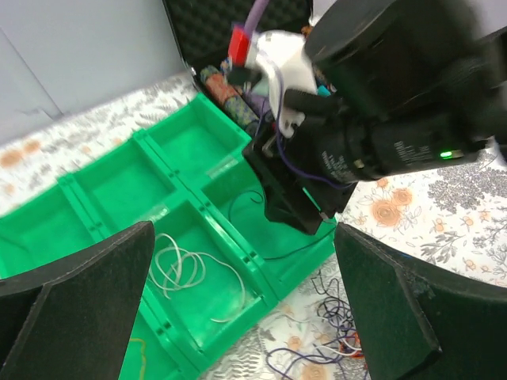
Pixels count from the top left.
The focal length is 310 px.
The gripper's remaining advance to be level with the green tray at (178, 174) is 212 millimetres.
In the photo, the green tray at (178, 174) is found to the left of the gripper.
